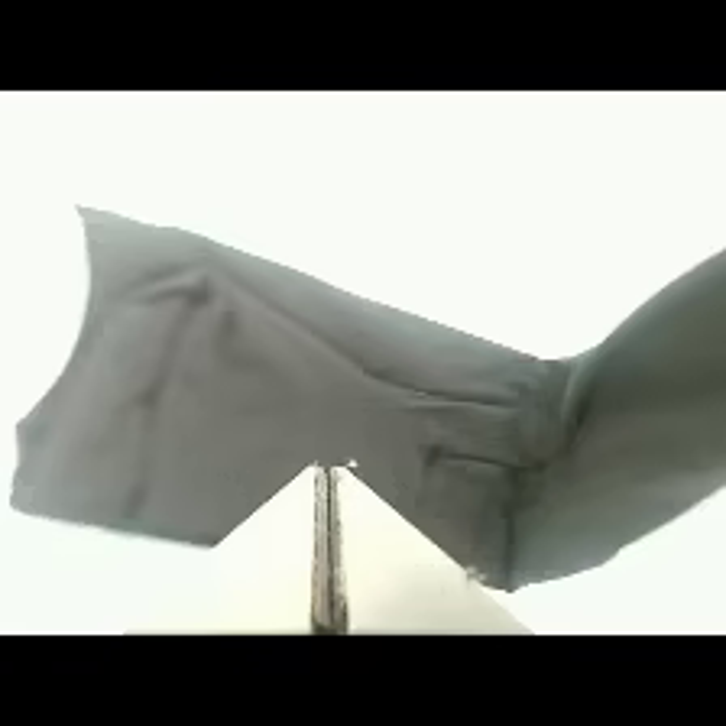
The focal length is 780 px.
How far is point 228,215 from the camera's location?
1.520 feet

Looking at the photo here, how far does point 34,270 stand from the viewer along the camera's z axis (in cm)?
40.6

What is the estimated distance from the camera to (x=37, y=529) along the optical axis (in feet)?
1.285

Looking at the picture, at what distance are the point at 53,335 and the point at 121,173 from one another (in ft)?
0.330

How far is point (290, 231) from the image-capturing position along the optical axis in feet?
1.581

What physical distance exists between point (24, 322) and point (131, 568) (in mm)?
140

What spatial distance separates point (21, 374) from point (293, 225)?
0.185m

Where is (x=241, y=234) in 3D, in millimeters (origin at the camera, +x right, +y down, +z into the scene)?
(-58, -84, 466)

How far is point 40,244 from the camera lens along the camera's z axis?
408 mm

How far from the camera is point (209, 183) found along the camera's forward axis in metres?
0.459

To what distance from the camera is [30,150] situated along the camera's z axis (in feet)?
1.350

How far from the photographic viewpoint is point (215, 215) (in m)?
0.459

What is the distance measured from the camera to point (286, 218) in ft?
1.580

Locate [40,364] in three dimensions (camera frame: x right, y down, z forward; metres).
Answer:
(-0.153, -0.006, 0.400)

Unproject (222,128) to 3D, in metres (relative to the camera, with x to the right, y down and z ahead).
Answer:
(-0.070, -0.148, 0.466)
